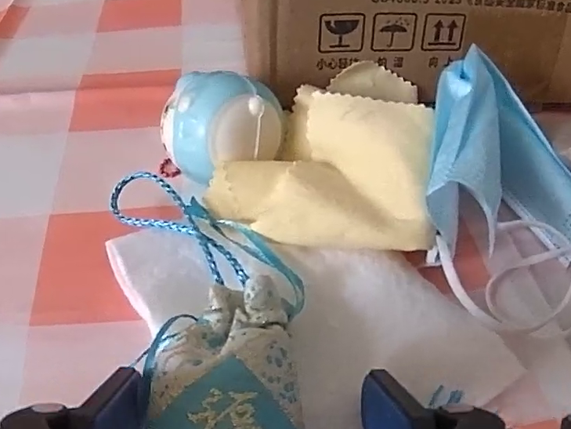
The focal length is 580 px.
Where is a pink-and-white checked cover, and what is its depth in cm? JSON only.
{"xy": [103, 45], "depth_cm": 33.2}
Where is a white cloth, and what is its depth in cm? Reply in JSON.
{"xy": [379, 310], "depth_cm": 18.5}
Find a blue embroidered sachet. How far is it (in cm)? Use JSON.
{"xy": [222, 421], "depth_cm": 13.2}
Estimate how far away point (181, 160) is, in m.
0.221
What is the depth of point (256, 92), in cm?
21.3
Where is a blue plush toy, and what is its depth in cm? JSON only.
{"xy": [222, 124], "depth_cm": 20.8}
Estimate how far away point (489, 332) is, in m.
0.180
